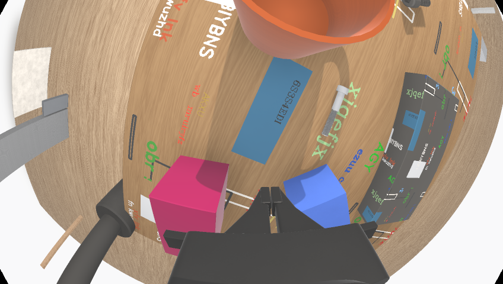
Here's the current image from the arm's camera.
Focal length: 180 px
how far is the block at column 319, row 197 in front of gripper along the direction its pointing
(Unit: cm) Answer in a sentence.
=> The remaining forward travel before the fingers are even with the block at column 319, row 197 is 2 centimetres.
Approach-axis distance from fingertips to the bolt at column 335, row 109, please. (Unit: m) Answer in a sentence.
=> Only counting the approach direction, the bolt at column 335, row 109 is forward of the fingertip plane by 0.05 metres.
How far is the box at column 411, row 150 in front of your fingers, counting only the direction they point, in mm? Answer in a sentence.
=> The forward distance from the fingertips along the tool axis to the box at column 411, row 150 is 24 millimetres.
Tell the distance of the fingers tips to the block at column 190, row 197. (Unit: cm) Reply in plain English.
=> Straight-line range from the fingertips to the block at column 190, row 197: 6 centimetres.
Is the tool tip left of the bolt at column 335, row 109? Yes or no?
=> Yes
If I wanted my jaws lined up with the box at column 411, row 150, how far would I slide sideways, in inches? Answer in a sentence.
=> Taken left-right from the claw, the box at column 411, row 150 is located 7 inches to the right.
